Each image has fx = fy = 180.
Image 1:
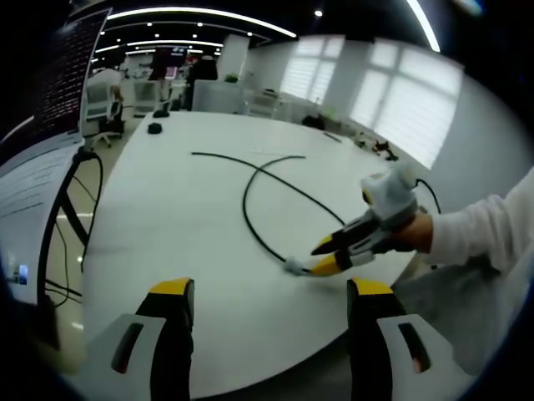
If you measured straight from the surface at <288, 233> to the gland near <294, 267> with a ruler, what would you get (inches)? 3.4 inches
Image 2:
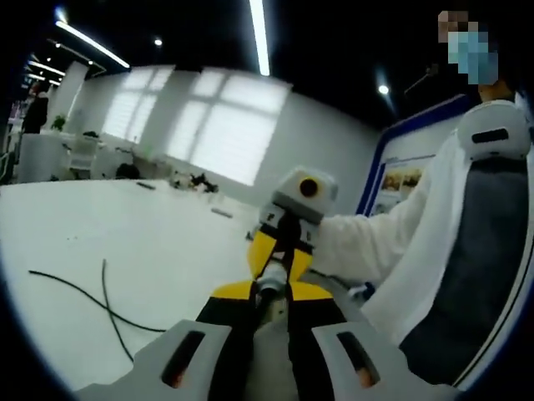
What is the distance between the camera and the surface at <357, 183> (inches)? 96.6 inches
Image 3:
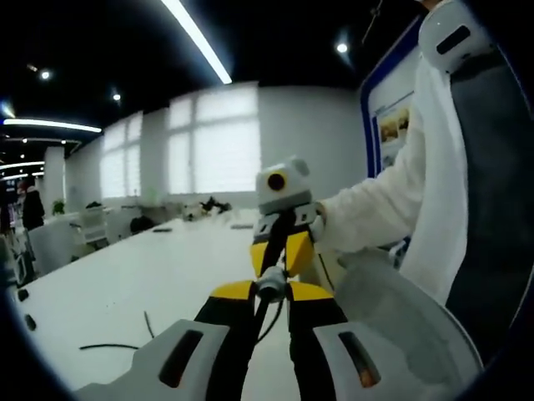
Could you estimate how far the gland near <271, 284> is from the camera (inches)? 4.4 inches
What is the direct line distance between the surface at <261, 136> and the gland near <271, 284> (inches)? 98.9 inches
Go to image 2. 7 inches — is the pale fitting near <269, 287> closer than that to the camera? yep
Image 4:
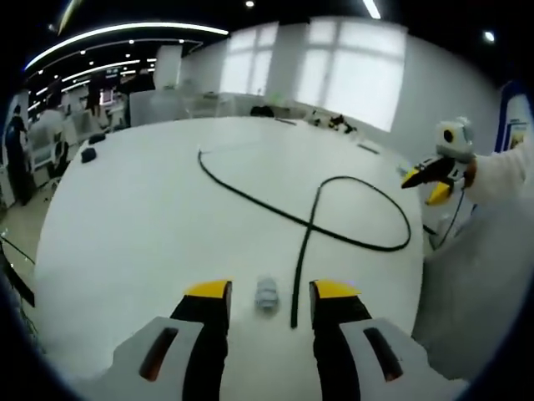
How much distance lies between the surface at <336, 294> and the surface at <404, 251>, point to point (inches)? 10.7 inches
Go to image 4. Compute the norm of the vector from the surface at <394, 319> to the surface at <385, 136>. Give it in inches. 96.2 inches
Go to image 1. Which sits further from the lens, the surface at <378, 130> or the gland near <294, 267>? the surface at <378, 130>
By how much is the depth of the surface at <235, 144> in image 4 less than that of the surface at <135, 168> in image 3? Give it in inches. 79.2 inches
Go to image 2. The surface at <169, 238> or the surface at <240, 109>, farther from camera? the surface at <240, 109>
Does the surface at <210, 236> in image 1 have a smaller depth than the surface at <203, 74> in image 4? yep
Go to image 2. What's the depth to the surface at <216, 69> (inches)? 89.5 inches
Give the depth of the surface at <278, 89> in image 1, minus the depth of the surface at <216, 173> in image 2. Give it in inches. 52.1 inches
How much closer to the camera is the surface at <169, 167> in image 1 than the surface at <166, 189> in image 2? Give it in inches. 36.6 inches
